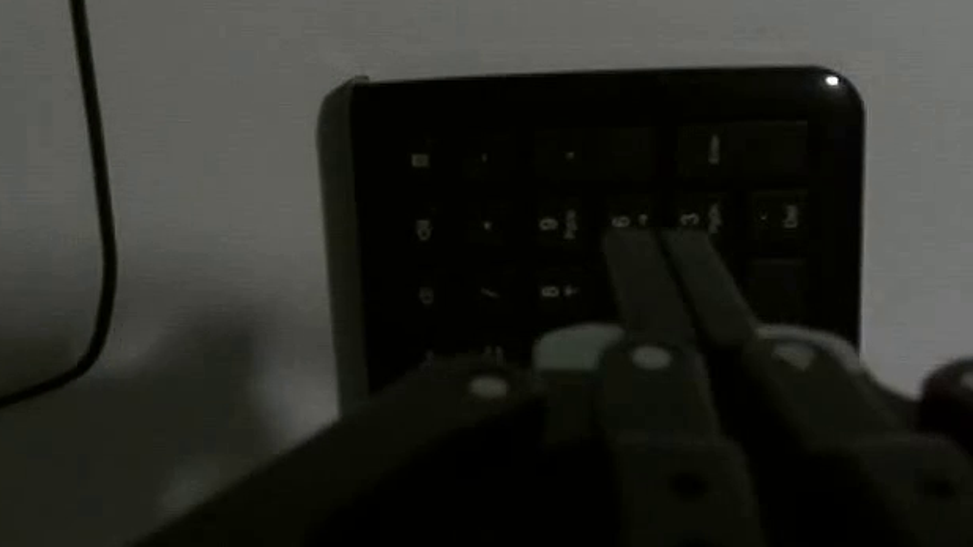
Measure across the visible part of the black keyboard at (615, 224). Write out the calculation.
Actual span ≈ 15.0 cm
Edges: (330, 237), (859, 214)
Span in the image = √((859 − 330)² + (237 − 214)²) = 529 px
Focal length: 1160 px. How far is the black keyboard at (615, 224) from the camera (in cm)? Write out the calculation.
Distance = focal length × actual span ÷ span in the image = 1160 × 15.0 ÷ 529 = 32.9 cm
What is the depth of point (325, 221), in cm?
34.7
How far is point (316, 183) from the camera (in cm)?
34.5
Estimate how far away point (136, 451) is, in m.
0.374
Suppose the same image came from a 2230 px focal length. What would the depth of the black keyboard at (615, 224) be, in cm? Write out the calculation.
Distance = focal length × actual span ÷ span in the image = 2230 × 15.0 ÷ 529 = 63.2 cm
